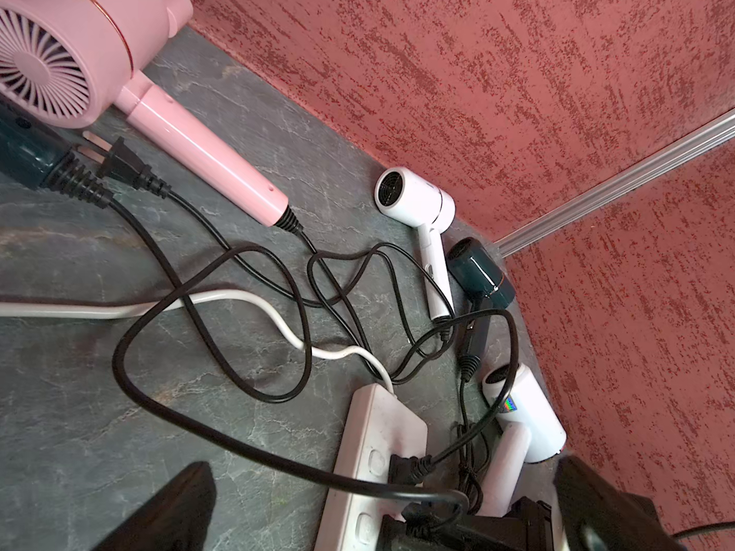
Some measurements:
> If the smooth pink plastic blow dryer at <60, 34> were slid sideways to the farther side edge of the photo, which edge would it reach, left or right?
right
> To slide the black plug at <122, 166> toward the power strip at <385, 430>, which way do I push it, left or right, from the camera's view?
right
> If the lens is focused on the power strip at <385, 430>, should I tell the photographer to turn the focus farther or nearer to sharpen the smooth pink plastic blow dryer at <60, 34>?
nearer
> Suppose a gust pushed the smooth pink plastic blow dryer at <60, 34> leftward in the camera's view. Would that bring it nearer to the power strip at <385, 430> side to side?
no
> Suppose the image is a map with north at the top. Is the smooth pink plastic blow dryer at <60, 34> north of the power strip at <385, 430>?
yes
